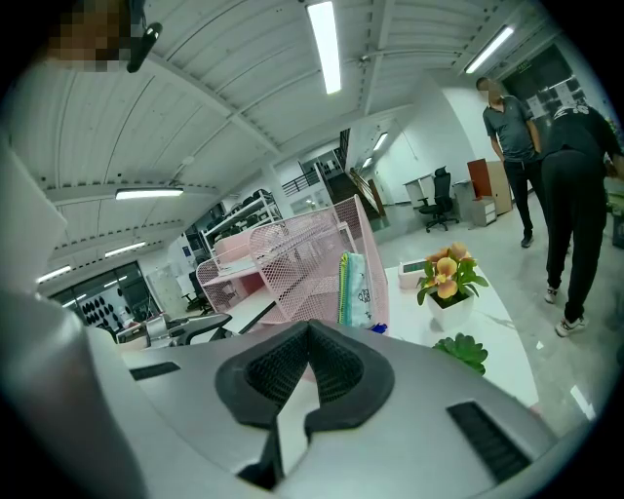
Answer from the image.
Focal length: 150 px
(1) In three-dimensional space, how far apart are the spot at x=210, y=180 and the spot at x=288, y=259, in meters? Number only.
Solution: 3.83
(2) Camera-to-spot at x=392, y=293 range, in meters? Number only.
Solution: 0.37
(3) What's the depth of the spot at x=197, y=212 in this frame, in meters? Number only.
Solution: 3.68
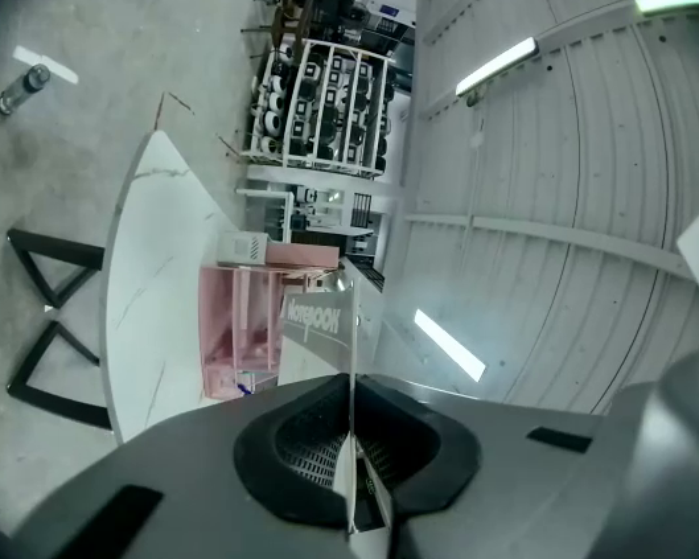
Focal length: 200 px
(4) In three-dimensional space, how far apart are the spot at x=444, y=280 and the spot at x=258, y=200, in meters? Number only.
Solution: 3.07
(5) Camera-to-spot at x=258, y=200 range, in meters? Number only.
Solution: 2.90
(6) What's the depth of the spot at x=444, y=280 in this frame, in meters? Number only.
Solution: 2.60
